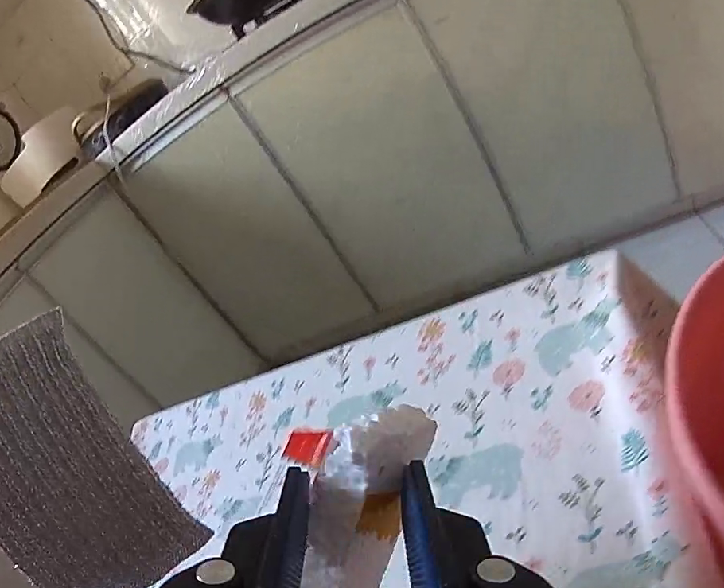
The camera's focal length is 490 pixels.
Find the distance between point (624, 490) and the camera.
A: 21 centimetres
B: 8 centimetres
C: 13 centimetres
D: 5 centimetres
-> A: 21 centimetres
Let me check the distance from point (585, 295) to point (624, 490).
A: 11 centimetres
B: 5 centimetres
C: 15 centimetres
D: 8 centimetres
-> C: 15 centimetres
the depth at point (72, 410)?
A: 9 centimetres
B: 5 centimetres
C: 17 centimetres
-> C: 17 centimetres
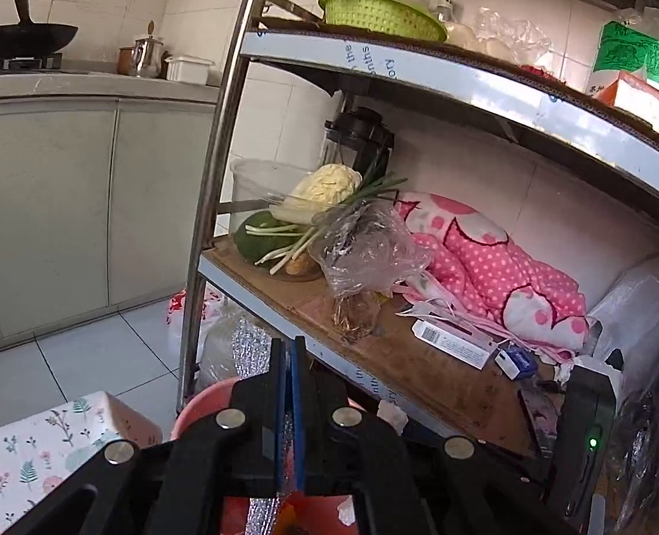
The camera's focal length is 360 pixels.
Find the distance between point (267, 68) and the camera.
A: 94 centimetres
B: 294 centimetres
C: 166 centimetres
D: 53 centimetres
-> A: 94 centimetres
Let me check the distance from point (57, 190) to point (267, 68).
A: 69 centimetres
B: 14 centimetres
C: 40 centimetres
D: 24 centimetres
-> A: 69 centimetres
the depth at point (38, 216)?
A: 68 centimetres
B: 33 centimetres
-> A: 68 centimetres
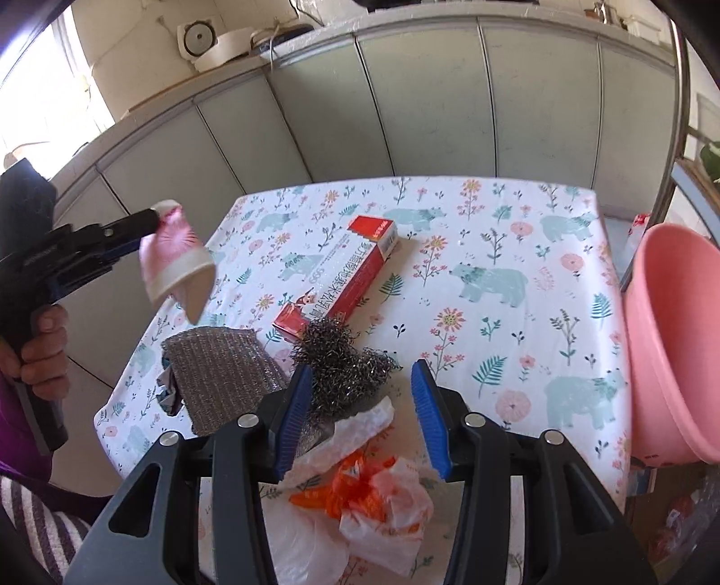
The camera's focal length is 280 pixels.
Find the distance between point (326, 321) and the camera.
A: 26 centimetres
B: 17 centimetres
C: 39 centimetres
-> B: 17 centimetres
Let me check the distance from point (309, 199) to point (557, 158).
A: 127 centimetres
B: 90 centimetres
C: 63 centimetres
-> B: 90 centimetres
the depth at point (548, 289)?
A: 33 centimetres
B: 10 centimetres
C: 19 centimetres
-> C: 19 centimetres
